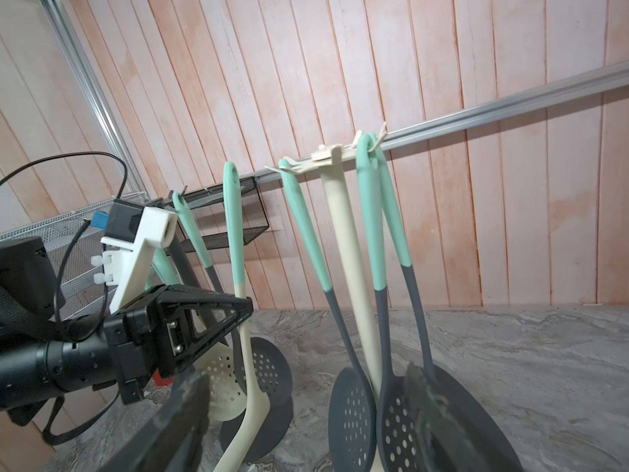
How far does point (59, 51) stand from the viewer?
712mm

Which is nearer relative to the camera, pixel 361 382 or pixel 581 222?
pixel 361 382

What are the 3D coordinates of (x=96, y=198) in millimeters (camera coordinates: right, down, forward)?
(-636, -102, 756)

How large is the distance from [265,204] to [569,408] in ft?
2.247

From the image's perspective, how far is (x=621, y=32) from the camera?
384 mm

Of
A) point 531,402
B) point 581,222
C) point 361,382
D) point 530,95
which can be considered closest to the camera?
point 361,382

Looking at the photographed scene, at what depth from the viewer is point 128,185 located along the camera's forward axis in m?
0.836

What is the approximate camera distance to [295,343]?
2.161ft

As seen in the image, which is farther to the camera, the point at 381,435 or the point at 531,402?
the point at 531,402

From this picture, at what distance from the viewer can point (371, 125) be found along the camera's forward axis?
0.561m

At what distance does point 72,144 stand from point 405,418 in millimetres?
976

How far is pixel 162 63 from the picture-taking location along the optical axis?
2.238 feet

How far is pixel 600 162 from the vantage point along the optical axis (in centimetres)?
44.5

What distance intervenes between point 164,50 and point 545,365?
1.019 m

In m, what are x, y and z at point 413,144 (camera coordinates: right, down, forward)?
(0.203, -0.175, 0.544)

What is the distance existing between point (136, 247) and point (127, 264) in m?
0.015

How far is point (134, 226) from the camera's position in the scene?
9.30 inches

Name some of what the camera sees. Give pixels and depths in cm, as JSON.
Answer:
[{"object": "dark skimmer", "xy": [352, 412], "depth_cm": 31.2}]
